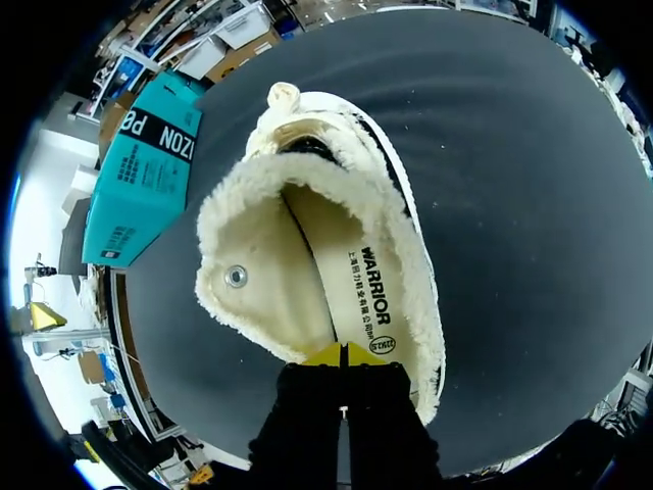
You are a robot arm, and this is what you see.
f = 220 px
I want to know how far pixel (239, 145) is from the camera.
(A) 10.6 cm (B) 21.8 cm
B
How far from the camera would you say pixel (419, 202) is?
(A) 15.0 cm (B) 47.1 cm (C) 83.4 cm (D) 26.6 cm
A
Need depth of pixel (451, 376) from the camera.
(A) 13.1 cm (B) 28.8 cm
A
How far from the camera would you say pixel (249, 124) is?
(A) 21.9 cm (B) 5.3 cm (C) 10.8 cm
A
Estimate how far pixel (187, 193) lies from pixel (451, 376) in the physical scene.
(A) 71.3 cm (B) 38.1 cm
B
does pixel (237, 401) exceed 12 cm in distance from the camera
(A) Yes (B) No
A
